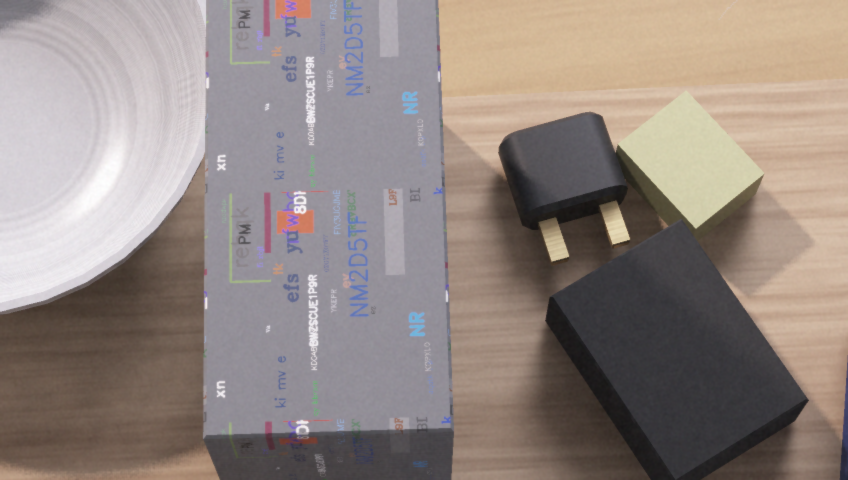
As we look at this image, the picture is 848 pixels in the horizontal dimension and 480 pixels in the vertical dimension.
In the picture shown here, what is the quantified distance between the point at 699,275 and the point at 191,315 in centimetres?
17.5

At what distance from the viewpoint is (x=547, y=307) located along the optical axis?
2.327 ft

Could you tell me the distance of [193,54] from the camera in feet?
2.33

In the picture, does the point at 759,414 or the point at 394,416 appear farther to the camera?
the point at 759,414

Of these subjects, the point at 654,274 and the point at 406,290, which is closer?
the point at 406,290

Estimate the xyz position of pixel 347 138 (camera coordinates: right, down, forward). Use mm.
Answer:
(-19, -25, 508)

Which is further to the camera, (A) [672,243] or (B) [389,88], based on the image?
(A) [672,243]

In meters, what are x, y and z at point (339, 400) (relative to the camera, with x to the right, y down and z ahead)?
(-0.020, 0.038, 0.486)

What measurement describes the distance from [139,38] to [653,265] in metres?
0.20

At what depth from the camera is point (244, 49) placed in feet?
1.70

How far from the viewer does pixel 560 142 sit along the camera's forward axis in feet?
2.33

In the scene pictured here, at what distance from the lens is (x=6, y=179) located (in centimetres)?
72.1

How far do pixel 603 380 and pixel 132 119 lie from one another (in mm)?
192

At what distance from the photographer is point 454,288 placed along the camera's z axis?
712 millimetres

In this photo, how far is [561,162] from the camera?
706mm

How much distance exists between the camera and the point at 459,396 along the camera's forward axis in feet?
2.29

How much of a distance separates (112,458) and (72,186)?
0.323ft
